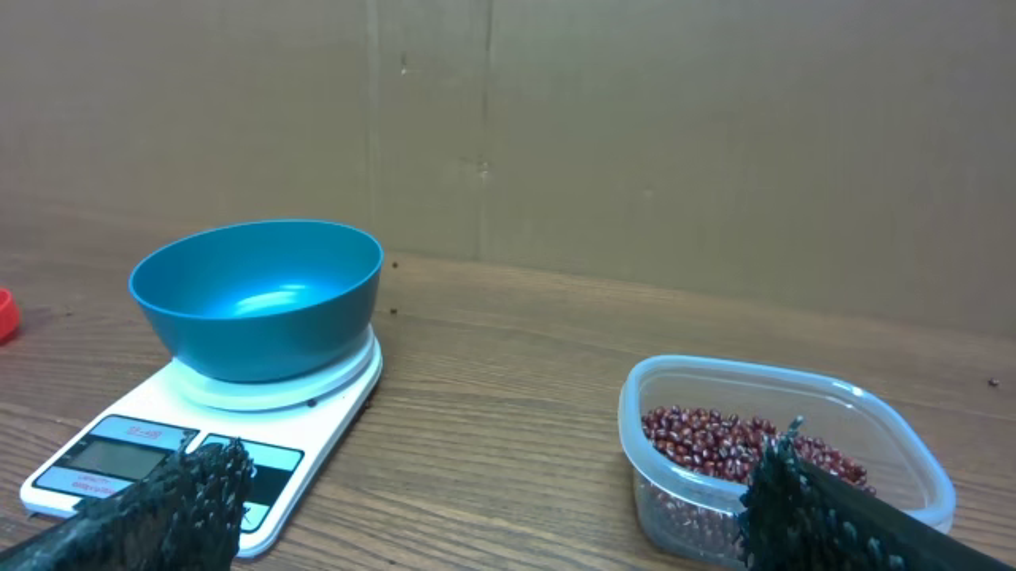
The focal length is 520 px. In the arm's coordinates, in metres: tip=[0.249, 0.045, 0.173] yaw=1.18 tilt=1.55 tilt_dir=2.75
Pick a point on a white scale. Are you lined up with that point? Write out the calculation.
White scale: at (288, 417)
Spot straight below the gripper: below the image
Offset right in the image ~ -0.134 m
Offset up in the image ~ 0.192 m
Image right, in the arm's axes = (cos(yaw), sin(yaw)) = (cos(1.18), sin(1.18)) = (0.381, 0.925)
Image up, in the arm's axes = (-sin(yaw), cos(yaw)) = (-0.925, 0.381)
Move = offset right * image right + offset up * image up = -0.134 * (0.381, 0.925) + 0.192 * (-0.925, 0.381) = (-0.229, -0.051) m
New position = tip + move = (0.249, 0.045) + (-0.229, -0.051) = (0.020, -0.006) m
Distance to move = sqrt((-0.229)**2 + (-0.051)**2) = 0.235 m
Lined up (within 0.02 m)? 0.235 >= 0.02, so no
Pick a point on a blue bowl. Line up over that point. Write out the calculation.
Blue bowl: at (256, 292)
Spot straight below the gripper: below the image
Offset right in the image ~ -0.206 m
Offset up in the image ~ 0.317 m
Image right, in the arm's axes = (cos(yaw), sin(yaw)) = (cos(1.18), sin(1.18)) = (0.381, 0.925)
Image up, in the arm's axes = (-sin(yaw), cos(yaw)) = (-0.925, 0.381)
Move = offset right * image right + offset up * image up = -0.206 * (0.381, 0.925) + 0.317 * (-0.925, 0.381) = (-0.372, -0.070) m
New position = tip + move = (0.249, 0.045) + (-0.372, -0.070) = (-0.123, -0.025) m
Distance to move = sqrt((-0.372)**2 + (-0.070)**2) = 0.379 m
Lined up before moving (within 0.02 m)? 0.379 >= 0.02, so no
